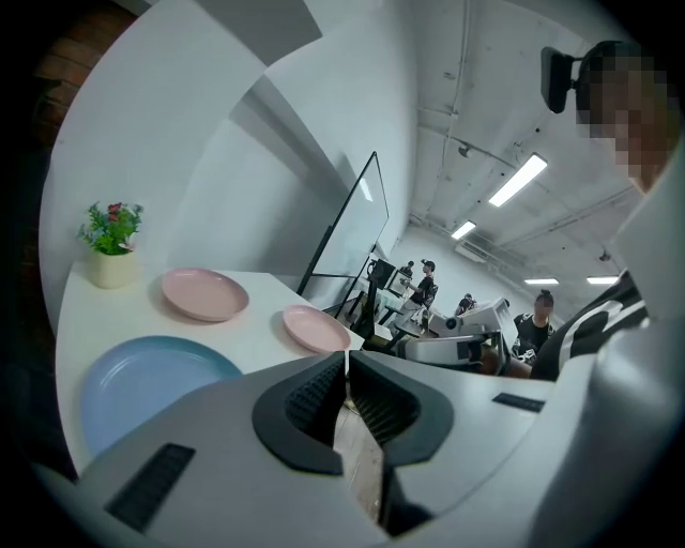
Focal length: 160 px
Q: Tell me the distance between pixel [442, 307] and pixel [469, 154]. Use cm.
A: I get 408.6 centimeters.
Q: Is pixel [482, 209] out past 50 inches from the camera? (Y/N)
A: Y
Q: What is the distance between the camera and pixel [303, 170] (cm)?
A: Looks like 90.1 centimeters.
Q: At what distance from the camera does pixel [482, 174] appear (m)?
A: The depth is 2.018 meters.
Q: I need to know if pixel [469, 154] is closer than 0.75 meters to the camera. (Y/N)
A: N
